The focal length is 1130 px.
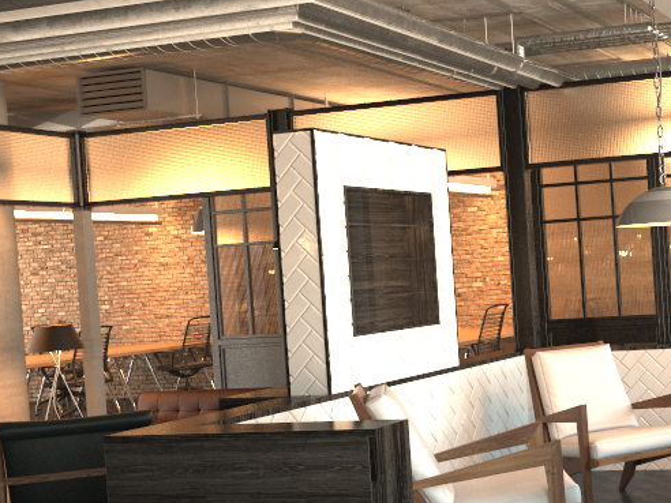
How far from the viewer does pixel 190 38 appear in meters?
6.74

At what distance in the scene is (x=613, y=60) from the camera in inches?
369

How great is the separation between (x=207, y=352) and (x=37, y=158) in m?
5.44

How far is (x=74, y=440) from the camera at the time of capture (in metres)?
6.29

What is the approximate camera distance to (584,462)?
5.87 meters

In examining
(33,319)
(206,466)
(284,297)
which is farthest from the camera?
(33,319)

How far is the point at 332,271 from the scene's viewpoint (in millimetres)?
5854

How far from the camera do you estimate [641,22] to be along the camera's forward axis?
26.2ft

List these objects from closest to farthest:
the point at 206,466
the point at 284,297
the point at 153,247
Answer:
1. the point at 206,466
2. the point at 284,297
3. the point at 153,247

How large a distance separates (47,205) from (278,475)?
20.4ft

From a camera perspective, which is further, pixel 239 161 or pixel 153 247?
pixel 153 247

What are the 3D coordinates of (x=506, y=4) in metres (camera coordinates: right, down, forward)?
(1.08, -1.61, 7.48)

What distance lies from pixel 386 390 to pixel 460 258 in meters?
9.00

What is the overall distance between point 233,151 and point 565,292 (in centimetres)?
285

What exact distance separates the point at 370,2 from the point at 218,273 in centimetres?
551

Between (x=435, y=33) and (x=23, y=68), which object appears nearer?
(x=435, y=33)

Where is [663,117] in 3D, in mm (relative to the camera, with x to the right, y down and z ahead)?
(2256, -973, 7892)

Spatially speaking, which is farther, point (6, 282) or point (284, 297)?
point (6, 282)

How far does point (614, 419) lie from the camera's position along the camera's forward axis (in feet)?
21.2

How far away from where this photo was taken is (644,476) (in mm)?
7000

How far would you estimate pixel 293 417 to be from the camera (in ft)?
18.1

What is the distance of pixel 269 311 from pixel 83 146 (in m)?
2.02

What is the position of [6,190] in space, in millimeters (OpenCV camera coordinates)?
(-2368, -458, 10034)
